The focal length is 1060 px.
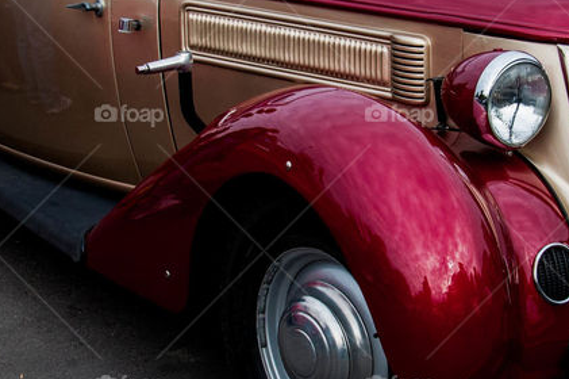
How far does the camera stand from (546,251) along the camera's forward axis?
243 centimetres

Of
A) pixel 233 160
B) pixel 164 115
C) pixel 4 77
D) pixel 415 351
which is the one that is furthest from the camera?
pixel 4 77

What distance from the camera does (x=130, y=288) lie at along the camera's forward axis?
10.7 ft

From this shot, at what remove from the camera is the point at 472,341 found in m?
2.29

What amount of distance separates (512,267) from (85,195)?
2077 mm

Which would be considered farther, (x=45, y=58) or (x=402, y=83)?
(x=45, y=58)

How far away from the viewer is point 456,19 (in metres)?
2.73

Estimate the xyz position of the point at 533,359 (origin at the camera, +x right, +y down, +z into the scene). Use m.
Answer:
(0.57, 0.39, 2.43)

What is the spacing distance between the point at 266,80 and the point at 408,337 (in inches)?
44.5

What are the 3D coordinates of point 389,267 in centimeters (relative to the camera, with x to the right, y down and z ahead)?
(23, 17, 234)

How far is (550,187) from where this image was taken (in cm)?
253

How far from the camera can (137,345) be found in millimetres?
3686

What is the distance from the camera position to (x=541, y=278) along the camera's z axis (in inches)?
95.3

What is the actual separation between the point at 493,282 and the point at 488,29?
2.32 ft

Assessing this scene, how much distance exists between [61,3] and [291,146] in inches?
64.5

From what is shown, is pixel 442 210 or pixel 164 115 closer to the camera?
pixel 442 210

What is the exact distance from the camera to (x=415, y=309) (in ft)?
7.56

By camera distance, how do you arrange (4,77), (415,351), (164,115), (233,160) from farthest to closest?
(4,77) > (164,115) > (233,160) > (415,351)

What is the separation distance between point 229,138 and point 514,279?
84 cm

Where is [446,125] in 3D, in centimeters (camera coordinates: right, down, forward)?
(42, -17, 274)

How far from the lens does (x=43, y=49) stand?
4.07 meters

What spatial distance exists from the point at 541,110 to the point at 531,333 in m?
0.53

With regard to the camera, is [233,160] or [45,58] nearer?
[233,160]
